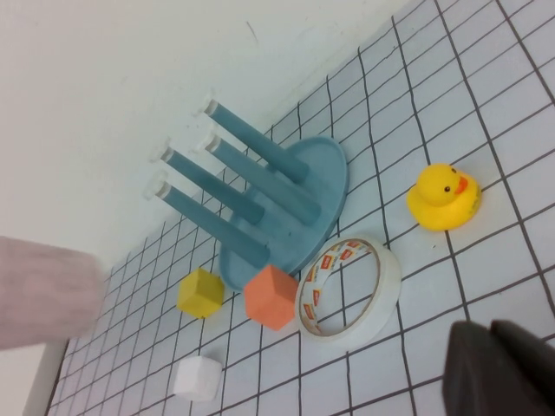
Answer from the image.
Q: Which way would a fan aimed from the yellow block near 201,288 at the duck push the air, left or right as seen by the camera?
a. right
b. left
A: a. right
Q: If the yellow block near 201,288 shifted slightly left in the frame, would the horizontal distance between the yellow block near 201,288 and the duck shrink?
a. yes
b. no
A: b. no
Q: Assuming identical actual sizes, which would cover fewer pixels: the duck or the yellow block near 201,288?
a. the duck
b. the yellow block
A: b. the yellow block
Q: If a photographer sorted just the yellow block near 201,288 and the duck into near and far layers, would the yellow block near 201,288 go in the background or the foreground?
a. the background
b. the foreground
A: a. the background
